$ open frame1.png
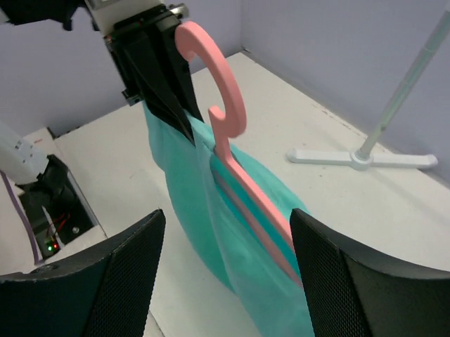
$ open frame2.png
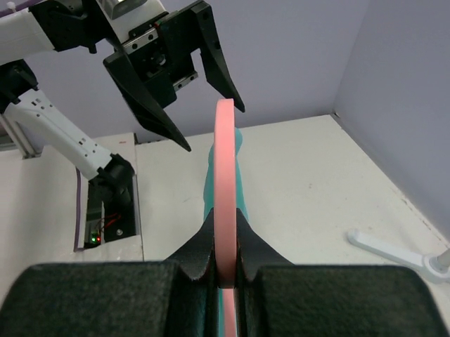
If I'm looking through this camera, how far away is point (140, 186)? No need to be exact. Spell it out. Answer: Seventy-six centimetres.
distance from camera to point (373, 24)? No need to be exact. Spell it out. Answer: Eighty-two centimetres.
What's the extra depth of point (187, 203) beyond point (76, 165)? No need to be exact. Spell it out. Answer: Fifteen centimetres.
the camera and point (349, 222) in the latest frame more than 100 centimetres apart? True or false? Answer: False.
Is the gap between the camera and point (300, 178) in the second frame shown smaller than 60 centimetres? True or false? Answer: False.
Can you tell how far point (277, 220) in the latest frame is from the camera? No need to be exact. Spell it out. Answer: Sixty-nine centimetres.
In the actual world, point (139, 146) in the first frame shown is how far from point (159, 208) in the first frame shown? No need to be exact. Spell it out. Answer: Twenty-one centimetres.
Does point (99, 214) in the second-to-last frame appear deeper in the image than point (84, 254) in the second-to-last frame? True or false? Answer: True.
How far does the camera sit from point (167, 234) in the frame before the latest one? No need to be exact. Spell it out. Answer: Sixty-one centimetres.
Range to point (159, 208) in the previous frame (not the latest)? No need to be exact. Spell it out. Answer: Sixty-five centimetres.
